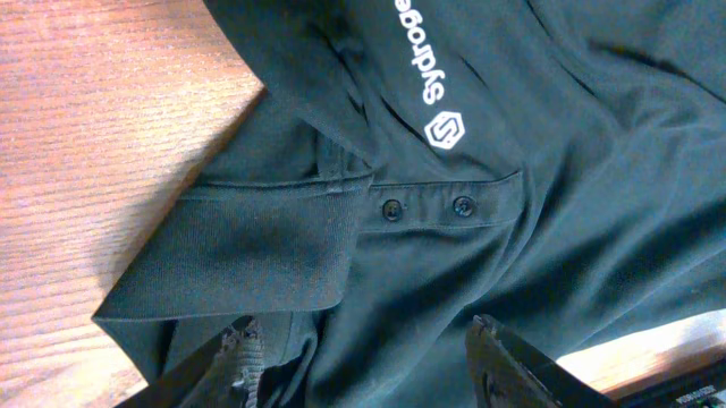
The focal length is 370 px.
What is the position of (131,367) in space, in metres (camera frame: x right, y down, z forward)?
(-0.141, 0.098, 0.219)

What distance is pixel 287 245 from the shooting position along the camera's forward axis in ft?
0.624

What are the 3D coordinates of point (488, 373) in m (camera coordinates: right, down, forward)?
(0.027, 0.038, 0.082)

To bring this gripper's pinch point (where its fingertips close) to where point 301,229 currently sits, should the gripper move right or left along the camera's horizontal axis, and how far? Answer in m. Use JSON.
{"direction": "left", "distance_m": 0.033}

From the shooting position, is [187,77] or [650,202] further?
[650,202]

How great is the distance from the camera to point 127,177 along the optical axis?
7.29 inches

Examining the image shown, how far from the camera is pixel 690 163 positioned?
28.1 centimetres

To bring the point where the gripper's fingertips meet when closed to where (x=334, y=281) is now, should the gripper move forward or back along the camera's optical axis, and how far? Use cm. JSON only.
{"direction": "forward", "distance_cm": 10.1}

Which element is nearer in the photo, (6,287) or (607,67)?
(6,287)

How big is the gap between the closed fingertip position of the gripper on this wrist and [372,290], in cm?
14.6

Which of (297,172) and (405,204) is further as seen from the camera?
(405,204)

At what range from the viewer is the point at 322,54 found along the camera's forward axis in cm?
18.0

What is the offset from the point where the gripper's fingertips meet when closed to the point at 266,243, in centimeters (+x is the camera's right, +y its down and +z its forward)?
(-5.0, -1.4, 9.3)

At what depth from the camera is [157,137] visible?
18.3 cm

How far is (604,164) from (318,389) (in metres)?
0.244

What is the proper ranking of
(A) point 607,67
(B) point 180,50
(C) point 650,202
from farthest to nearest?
(C) point 650,202
(A) point 607,67
(B) point 180,50

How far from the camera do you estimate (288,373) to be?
239 millimetres

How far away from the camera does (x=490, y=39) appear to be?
0.205 meters

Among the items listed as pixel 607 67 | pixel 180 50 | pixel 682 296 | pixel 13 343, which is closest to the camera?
pixel 180 50

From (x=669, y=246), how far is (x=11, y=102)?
432mm

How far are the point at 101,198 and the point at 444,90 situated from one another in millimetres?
187

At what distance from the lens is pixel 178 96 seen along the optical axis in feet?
0.588

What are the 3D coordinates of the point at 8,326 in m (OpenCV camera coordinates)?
(-0.189, 0.065, 0.193)

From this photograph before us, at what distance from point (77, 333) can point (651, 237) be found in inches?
16.00

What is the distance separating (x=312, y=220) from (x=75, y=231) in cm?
12.1

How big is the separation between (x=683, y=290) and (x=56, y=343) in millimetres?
472

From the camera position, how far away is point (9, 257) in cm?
18.3
